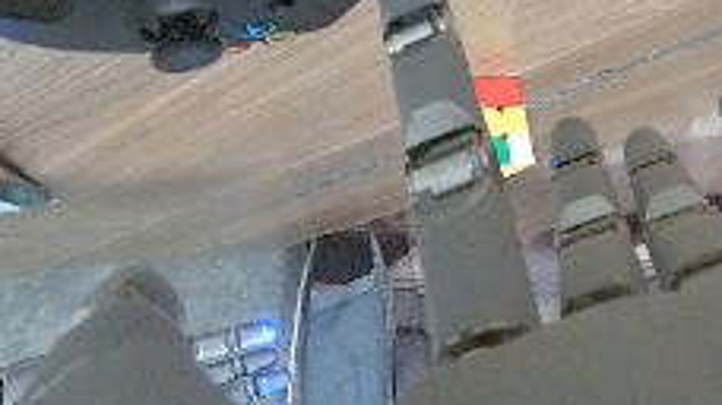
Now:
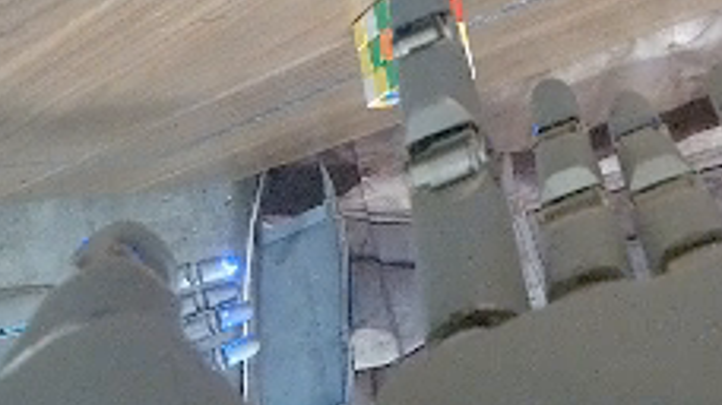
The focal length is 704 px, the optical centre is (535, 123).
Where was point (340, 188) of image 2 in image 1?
[389, 258]
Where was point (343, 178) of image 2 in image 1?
[393, 249]
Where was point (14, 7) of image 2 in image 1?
[94, 93]
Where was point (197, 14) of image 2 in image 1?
[266, 97]
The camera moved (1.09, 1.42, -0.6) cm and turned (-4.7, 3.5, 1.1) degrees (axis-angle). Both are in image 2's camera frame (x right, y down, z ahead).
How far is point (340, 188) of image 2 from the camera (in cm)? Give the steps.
Same point in image 1: (389, 258)
Lens distortion: small, but non-square pixels can throw off triangulation
Estimated depth ~ 101.7 cm
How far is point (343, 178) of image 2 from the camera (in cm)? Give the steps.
Same point in image 1: (393, 249)
Lens distortion: small, but non-square pixels can throw off triangulation
Estimated depth ~ 101.3 cm
